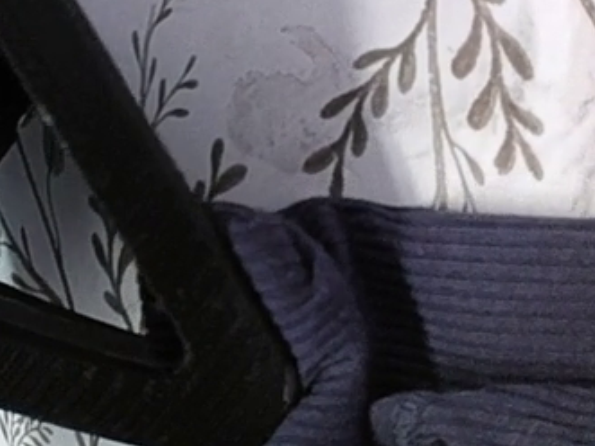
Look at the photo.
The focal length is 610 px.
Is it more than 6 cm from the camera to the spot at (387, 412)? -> Yes.
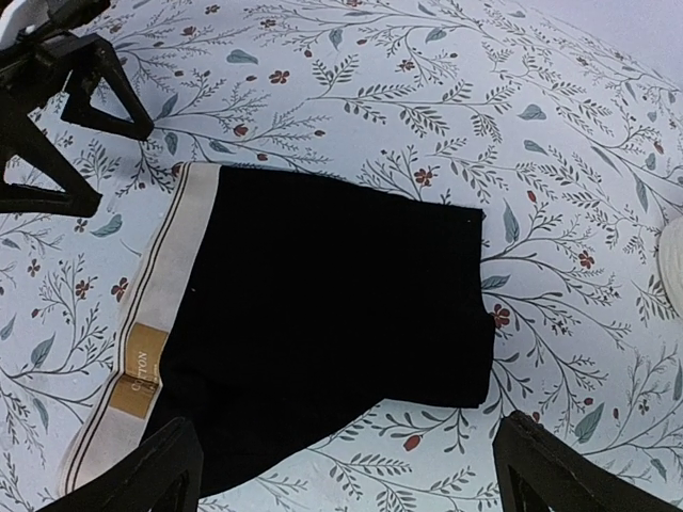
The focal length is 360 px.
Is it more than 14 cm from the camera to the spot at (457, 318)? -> Yes.
